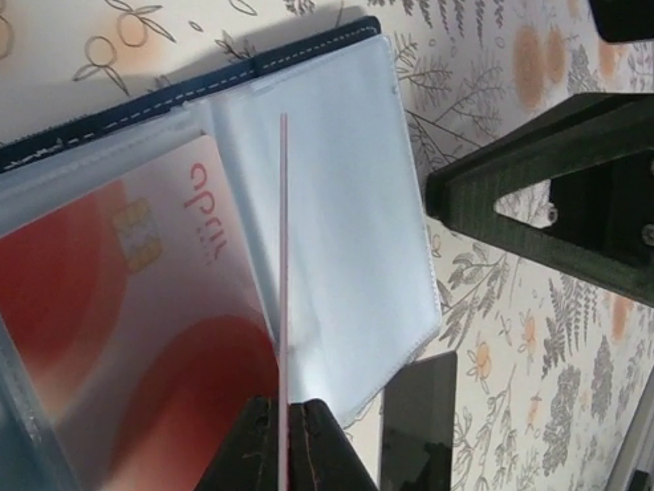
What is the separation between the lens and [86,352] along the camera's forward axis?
0.291 ft

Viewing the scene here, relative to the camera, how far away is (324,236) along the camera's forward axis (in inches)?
5.75

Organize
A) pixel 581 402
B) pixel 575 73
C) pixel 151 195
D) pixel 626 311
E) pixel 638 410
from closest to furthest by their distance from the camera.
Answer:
pixel 151 195 → pixel 575 73 → pixel 581 402 → pixel 626 311 → pixel 638 410

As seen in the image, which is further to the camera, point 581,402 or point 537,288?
point 581,402

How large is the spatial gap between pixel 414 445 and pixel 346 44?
0.141m

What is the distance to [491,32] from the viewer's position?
0.246m

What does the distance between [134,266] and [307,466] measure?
4.5 centimetres

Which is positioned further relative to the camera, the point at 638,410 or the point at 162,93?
the point at 638,410

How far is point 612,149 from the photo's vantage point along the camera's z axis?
180 millimetres

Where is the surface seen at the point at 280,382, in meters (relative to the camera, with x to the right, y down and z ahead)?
(-0.011, 0.031, 0.130)

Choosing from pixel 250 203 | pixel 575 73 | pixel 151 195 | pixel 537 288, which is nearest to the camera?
pixel 151 195

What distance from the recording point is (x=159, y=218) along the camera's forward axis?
100 mm

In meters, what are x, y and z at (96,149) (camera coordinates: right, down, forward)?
(-0.038, -0.016, 0.092)

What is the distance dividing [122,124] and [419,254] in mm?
101

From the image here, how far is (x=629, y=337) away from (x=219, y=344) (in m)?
0.457

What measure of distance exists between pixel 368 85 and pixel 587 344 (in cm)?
30.1

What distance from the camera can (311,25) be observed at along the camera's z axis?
6.05 inches

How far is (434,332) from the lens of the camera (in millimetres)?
189

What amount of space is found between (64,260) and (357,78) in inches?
3.71

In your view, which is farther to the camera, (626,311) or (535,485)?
(626,311)

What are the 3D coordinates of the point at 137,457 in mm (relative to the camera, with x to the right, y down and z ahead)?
(-33, 36, 98)

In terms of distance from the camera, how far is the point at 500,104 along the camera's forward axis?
0.258 meters

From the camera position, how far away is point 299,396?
142 millimetres
